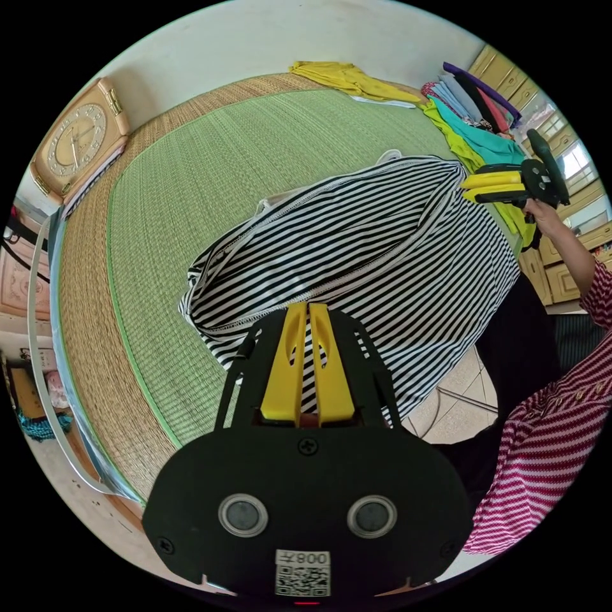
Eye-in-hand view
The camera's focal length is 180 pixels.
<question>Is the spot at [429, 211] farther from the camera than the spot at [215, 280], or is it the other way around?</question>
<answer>The spot at [429, 211].</answer>
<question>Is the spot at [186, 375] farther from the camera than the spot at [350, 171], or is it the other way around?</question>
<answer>The spot at [350, 171].</answer>
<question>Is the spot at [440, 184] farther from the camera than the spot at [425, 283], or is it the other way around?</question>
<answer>The spot at [440, 184].</answer>
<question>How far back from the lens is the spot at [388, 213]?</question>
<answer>Roughly 301 mm.</answer>
